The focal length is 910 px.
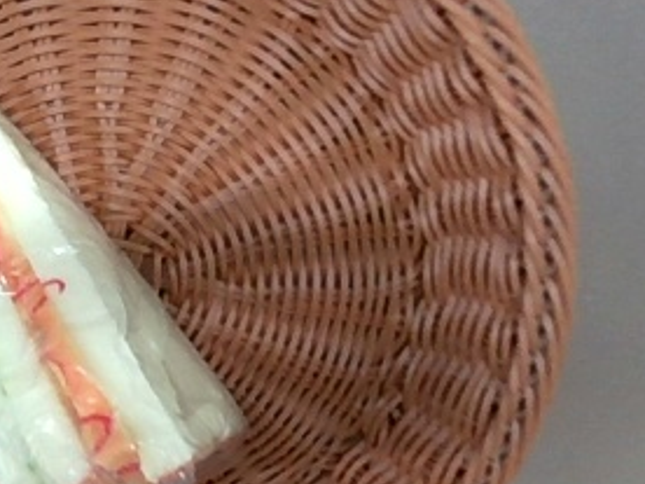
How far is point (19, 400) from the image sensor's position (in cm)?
22.1

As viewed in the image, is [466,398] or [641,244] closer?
[466,398]

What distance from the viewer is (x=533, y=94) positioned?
28.0cm

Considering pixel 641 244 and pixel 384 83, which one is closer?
pixel 384 83

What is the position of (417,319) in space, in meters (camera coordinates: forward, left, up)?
(0.331, -0.033, -0.028)

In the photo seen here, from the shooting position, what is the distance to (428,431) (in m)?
0.32

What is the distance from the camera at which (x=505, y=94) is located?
0.905ft

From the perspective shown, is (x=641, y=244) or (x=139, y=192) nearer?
(x=139, y=192)

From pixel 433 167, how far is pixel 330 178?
0.03m

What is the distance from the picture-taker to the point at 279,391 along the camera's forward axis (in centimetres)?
33.0

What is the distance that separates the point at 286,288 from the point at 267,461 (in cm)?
6.6

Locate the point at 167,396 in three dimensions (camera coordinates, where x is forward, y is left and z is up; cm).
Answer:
(22.3, 3.9, -3.9)

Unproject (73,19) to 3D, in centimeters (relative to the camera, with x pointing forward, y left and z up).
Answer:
(29.7, 8.1, 7.2)

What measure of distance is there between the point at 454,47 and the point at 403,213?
67 millimetres

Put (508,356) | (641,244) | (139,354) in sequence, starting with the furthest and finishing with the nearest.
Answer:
(641,244), (508,356), (139,354)

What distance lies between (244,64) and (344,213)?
61 millimetres

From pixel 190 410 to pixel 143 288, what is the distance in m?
0.05

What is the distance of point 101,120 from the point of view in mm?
302

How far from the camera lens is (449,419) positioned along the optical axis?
314mm

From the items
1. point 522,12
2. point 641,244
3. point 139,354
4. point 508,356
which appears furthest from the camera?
point 641,244

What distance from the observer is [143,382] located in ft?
0.71

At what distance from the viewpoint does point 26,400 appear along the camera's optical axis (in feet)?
0.72

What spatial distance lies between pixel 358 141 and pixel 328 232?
0.105 ft
